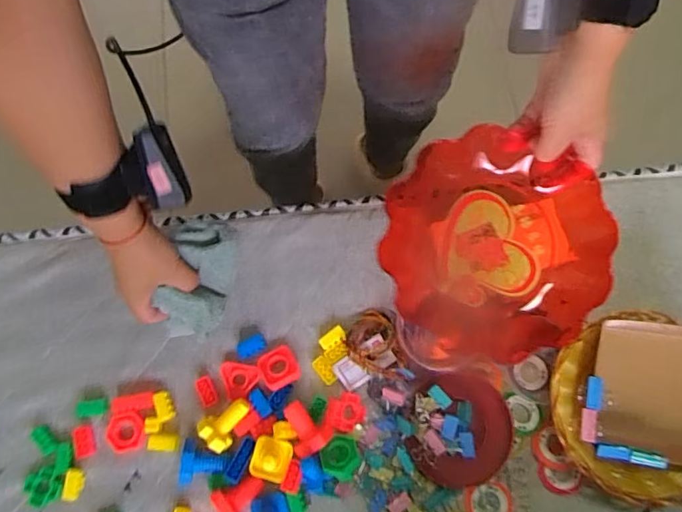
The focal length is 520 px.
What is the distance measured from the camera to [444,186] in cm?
50.4

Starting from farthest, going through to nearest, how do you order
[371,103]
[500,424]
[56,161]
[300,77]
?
[371,103], [300,77], [500,424], [56,161]

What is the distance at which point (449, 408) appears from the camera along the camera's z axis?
1.884ft

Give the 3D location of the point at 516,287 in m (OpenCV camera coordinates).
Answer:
(0.174, 0.031, 0.512)

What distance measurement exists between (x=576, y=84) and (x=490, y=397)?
0.33m

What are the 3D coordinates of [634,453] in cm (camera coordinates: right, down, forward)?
(28.7, 19.3, 50.6)

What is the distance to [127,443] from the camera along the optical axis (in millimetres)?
605

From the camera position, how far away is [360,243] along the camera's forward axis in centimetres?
66.0

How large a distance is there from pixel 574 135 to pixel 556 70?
0.06 meters

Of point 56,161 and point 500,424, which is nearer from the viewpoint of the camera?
point 56,161

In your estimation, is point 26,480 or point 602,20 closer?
point 602,20

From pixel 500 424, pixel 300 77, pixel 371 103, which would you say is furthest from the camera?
pixel 371 103

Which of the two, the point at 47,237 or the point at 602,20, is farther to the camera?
the point at 47,237

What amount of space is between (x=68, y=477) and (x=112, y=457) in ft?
0.16

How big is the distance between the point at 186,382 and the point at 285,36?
16.32 inches

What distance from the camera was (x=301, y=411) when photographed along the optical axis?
1.948 ft

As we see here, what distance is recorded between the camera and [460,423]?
56.6 centimetres

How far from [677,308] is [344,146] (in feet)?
2.34

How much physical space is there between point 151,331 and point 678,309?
0.64 meters

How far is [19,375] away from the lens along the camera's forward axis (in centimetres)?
62.9

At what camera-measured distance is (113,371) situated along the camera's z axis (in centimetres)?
63.1

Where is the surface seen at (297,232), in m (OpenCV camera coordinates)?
(-0.055, -0.030, 0.663)

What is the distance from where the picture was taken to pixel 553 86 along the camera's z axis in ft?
1.42
